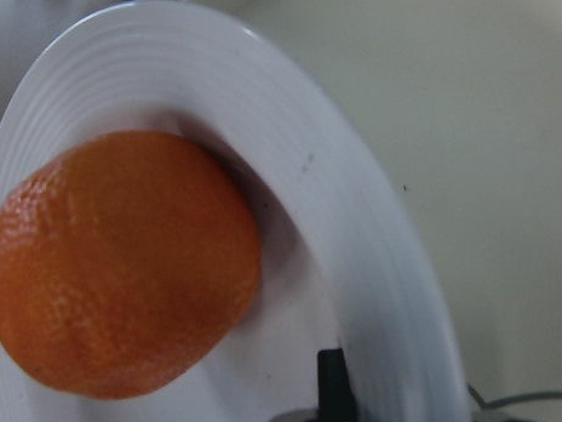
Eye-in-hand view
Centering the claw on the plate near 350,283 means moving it 0.4 centimeters left and 4.2 centimeters up.
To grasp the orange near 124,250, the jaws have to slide left.
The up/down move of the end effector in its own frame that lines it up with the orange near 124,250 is 4.4 centimeters up.
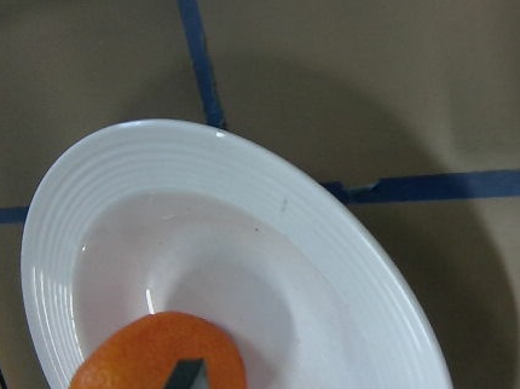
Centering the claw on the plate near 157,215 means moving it 9.0 centimeters left and 2.9 centimeters up.
